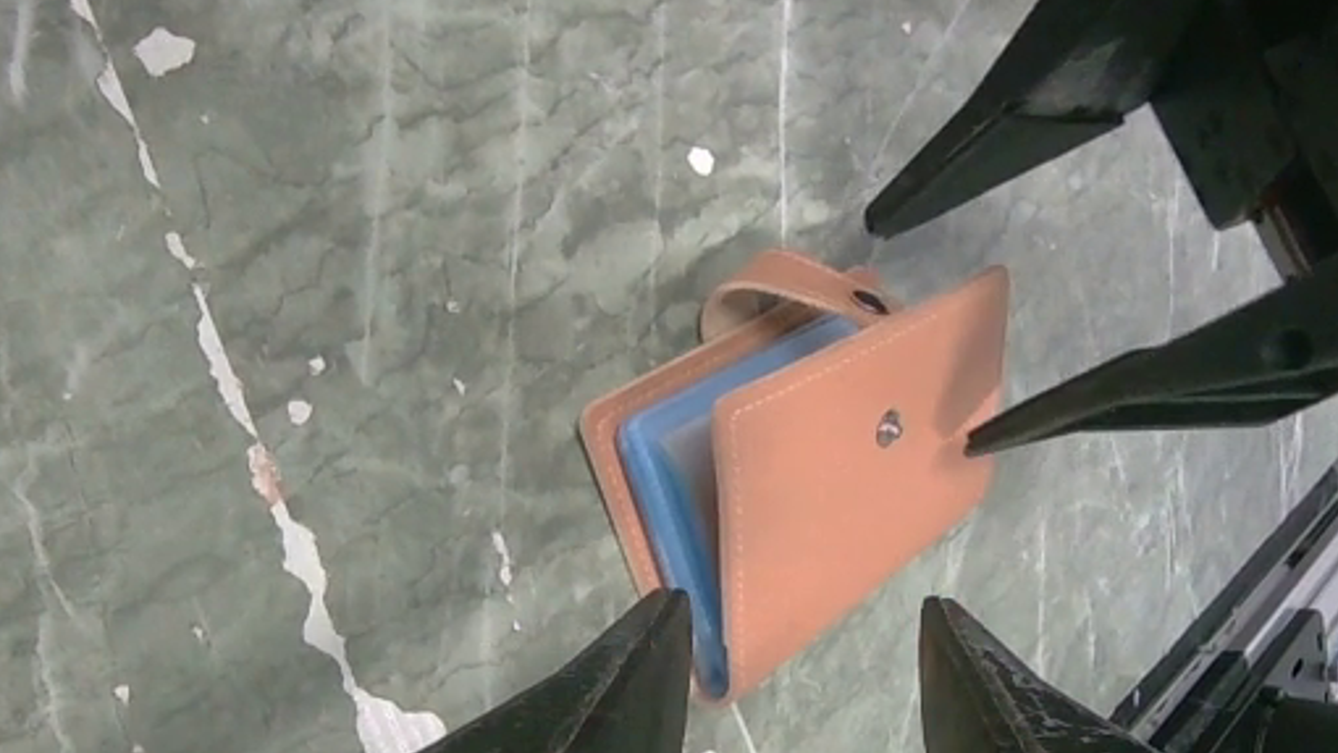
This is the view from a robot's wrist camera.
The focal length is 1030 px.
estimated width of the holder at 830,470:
8 centimetres.
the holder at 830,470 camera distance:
22 centimetres.
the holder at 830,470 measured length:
12 centimetres.
